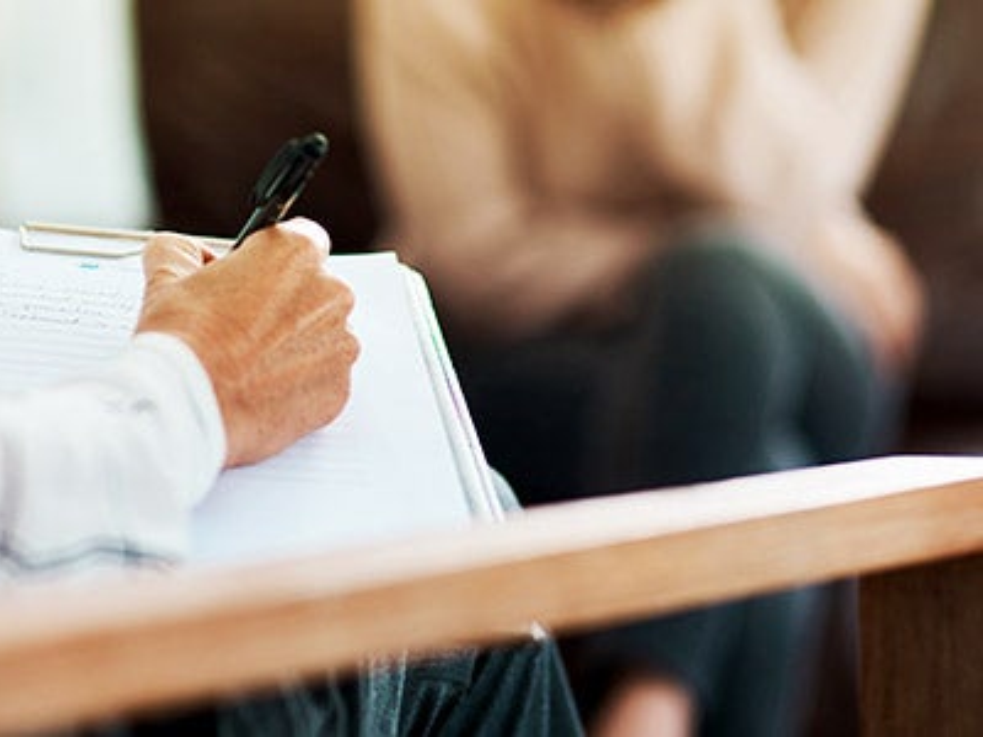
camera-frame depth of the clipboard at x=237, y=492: 1.2 m.
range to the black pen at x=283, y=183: 1.3 m.
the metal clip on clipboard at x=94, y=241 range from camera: 1.4 m.
